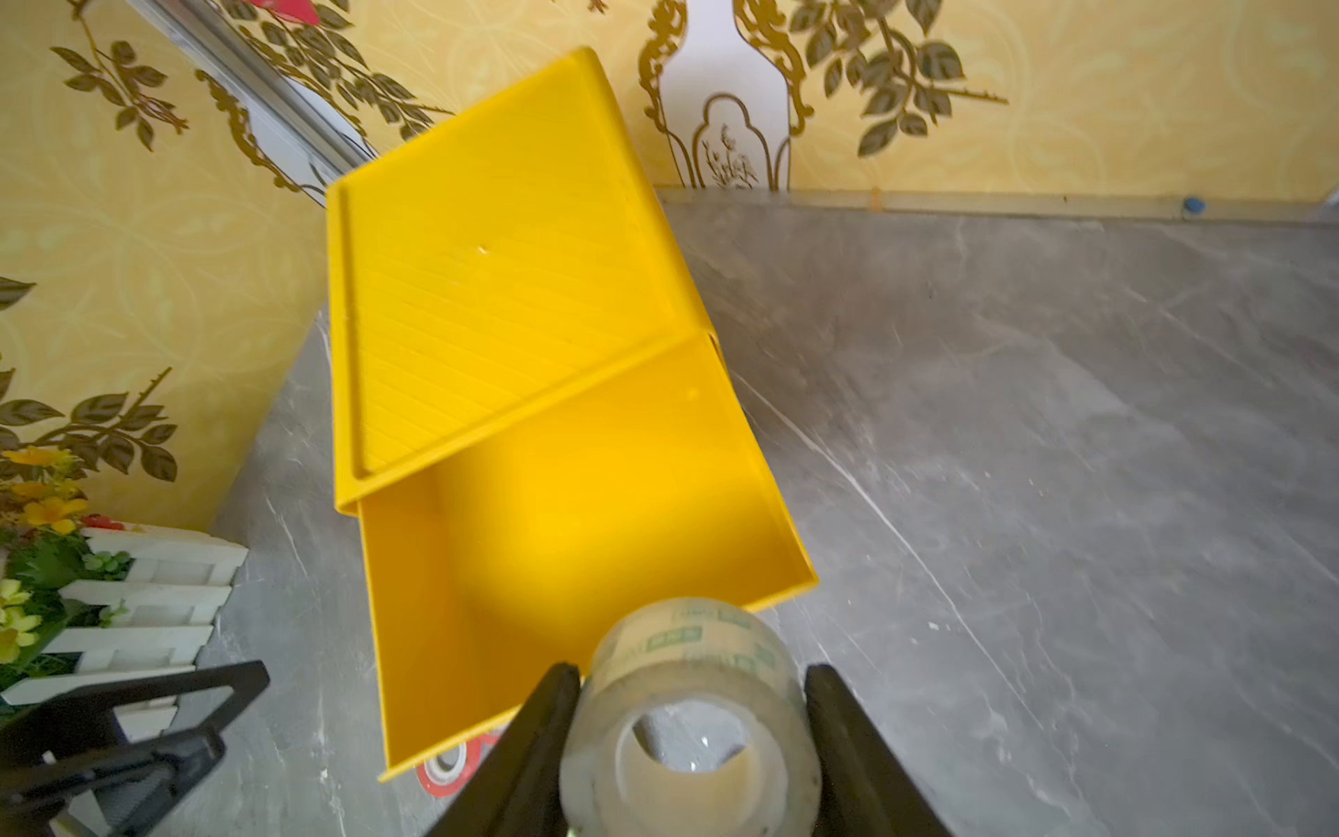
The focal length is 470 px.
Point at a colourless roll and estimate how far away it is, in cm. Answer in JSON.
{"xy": [690, 649], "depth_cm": 7.2}
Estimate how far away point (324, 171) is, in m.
0.635
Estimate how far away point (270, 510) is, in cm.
50.4
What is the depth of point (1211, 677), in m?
0.293
